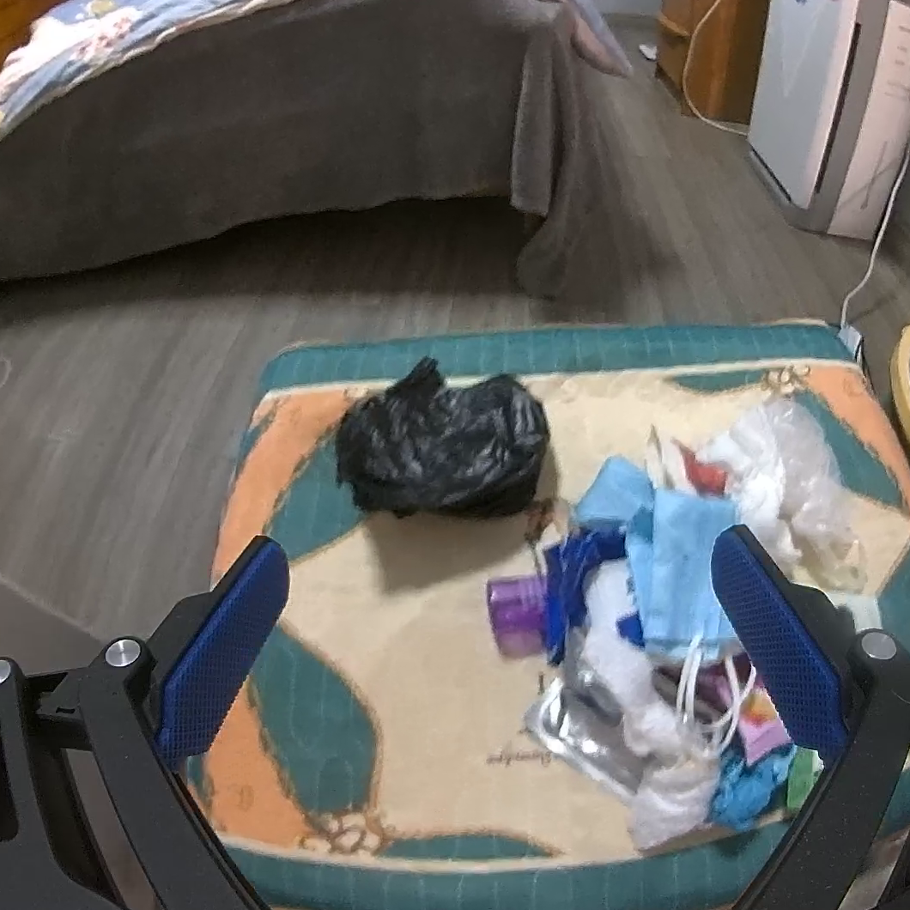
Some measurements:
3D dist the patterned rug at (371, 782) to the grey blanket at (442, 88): 765 mm
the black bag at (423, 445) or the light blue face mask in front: The light blue face mask
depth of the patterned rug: 225 mm
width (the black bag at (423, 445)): 136 mm
